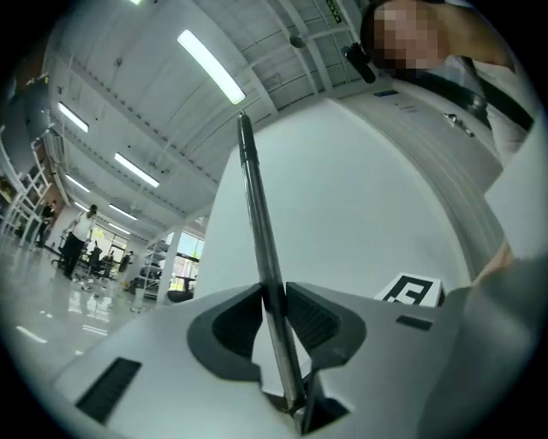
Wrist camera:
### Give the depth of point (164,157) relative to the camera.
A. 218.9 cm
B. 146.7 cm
A

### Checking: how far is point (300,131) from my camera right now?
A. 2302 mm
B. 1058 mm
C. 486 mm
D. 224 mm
B

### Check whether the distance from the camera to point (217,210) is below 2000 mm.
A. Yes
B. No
A

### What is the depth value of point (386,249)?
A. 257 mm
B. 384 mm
B

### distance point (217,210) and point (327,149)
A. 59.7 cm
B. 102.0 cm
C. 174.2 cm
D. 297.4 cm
B

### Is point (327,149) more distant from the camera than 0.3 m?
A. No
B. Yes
B

